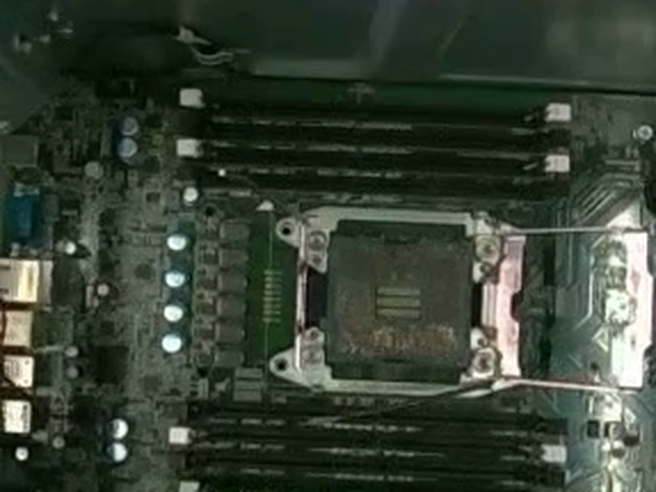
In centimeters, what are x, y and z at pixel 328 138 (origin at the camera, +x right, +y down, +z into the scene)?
(-0.1, -4.5, 38.2)

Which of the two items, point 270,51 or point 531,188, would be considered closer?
point 270,51

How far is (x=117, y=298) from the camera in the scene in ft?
1.227

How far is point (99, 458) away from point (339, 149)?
0.534 ft

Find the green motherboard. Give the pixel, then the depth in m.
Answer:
(620, 474), 0.377 m

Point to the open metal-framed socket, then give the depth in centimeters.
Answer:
[394, 300], 37.6 centimeters

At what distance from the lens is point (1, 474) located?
352 millimetres

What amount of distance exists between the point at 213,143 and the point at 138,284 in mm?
67

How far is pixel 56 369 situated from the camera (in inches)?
14.49

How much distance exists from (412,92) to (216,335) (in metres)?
0.130

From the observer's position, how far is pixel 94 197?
37.8 centimetres

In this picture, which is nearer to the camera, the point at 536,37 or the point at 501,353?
the point at 536,37

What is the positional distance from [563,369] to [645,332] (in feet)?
0.118

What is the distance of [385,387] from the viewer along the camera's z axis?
0.374 m

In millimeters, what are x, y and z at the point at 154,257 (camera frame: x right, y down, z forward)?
(-73, 5, 376)

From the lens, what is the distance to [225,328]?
0.369 meters

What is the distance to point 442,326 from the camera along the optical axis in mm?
375

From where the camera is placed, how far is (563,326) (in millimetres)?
381

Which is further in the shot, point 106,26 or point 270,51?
point 270,51
